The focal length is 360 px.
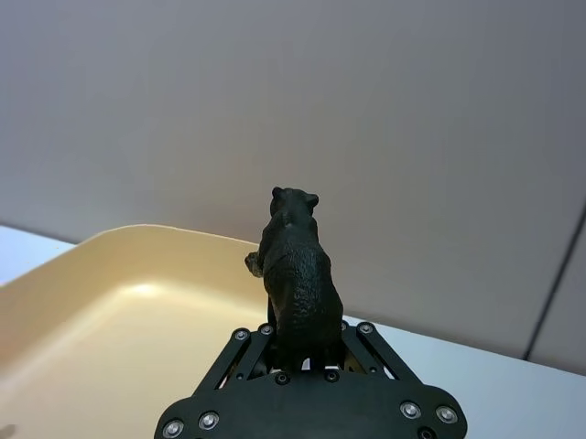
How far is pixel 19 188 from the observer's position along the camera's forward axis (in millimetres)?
520

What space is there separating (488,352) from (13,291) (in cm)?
45.9

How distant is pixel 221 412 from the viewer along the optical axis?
103 millimetres

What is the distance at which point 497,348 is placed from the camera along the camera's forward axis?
37.2cm

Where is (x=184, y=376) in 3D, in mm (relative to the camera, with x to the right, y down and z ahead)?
(-100, 143, 325)

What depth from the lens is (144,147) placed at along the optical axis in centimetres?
41.5

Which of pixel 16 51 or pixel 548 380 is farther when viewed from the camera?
pixel 16 51

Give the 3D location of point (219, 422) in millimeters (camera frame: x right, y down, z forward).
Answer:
(-21, 57, 100)

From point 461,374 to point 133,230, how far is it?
37.6 cm

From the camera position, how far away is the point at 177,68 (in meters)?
0.363

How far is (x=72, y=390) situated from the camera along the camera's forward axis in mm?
308

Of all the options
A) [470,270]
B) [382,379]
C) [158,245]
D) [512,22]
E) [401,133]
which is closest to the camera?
[382,379]

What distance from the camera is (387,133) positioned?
32.6 centimetres

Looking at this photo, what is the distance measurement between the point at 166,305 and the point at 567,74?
1.414 ft

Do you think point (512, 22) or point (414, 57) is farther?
point (414, 57)

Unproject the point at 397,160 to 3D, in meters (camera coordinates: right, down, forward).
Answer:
(0.095, -0.055, 0.332)

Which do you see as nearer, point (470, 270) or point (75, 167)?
point (470, 270)

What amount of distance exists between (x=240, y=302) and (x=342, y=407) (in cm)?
31.1

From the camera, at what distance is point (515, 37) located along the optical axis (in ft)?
0.870

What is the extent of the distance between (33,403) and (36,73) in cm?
36.2

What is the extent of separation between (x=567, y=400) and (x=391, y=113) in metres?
0.303

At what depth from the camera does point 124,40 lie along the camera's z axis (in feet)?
1.210

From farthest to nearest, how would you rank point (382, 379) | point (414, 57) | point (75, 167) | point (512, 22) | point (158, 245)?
point (75, 167)
point (158, 245)
point (414, 57)
point (512, 22)
point (382, 379)
